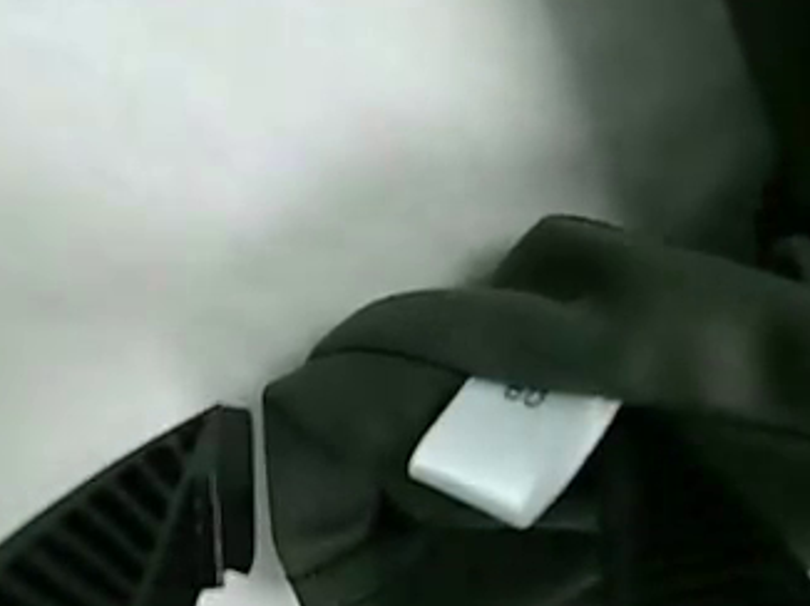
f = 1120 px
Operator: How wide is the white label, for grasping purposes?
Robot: Maybe 0.015 meters.
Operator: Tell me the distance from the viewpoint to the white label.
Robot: The camera is 0.116 meters from the white label.
